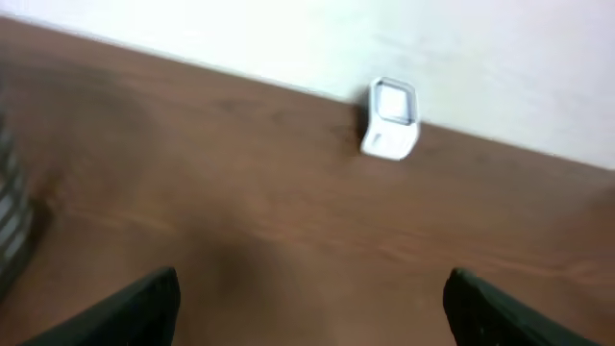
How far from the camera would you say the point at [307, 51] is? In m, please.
Roughly 0.56 meters from the viewpoint.
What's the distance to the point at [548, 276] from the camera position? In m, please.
0.48 meters or so.
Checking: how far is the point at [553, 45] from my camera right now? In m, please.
Roughly 0.57 meters.
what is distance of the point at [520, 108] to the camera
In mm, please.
The camera is 672 millimeters from the point at [520, 108].
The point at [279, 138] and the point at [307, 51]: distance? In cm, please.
roughly 18 centimeters
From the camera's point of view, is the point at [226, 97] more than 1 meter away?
no
